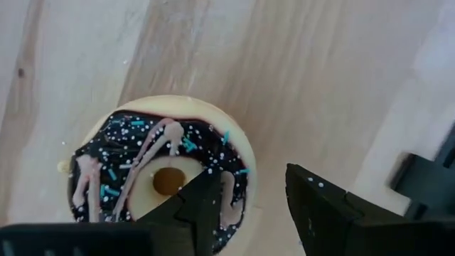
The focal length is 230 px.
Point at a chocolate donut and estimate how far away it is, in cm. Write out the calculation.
Position in the image: (160, 174)
Opposite edges: (80, 147), (254, 187)
Span in the image = √((254 - 80)² + (187 - 147)²) = 179 px
Physical span ≈ 7.4 cm
Distance from the camera = focal length × physical span / span in the image = 230 × 7.4 / 179 = 9.5 cm
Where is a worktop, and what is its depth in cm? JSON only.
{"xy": [298, 78], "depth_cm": 12.2}
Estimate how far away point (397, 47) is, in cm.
12.3
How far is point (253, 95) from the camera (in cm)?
12.2
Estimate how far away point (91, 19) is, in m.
0.106
